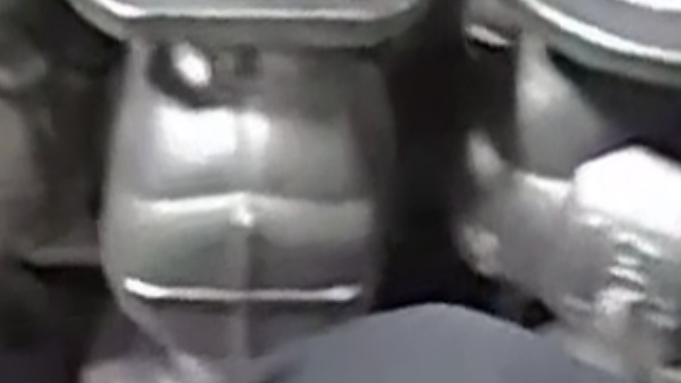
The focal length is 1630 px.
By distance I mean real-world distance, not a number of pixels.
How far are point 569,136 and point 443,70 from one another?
0.162 meters

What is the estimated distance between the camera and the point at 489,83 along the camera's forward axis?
0.886 metres

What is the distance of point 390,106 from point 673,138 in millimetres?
197

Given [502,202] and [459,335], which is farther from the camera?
[502,202]

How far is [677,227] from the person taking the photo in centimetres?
70.5

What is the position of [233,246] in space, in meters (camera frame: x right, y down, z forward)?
(-0.045, 0.023, 0.679)

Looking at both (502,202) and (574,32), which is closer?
(574,32)

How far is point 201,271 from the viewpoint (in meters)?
0.689

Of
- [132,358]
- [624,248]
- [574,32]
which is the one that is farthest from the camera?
[132,358]

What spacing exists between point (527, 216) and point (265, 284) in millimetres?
119

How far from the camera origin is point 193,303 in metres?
0.707

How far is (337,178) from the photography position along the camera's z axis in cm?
67.6

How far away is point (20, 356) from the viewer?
2.791ft

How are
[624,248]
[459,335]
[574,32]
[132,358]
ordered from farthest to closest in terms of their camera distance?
[132,358] > [624,248] > [574,32] > [459,335]

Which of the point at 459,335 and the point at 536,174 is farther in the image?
the point at 536,174

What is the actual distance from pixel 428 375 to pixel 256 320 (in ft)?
0.713

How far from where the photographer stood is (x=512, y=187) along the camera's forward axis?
70.8cm

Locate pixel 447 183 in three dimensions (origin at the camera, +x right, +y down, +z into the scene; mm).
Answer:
(59, -5, 905)

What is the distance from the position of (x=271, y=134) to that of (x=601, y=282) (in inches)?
6.55

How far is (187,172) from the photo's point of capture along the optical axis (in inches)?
26.73

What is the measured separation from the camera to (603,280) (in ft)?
2.352

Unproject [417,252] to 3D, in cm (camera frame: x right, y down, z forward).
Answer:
(4.3, 3.4, 91.9)

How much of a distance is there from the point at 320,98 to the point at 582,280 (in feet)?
0.500
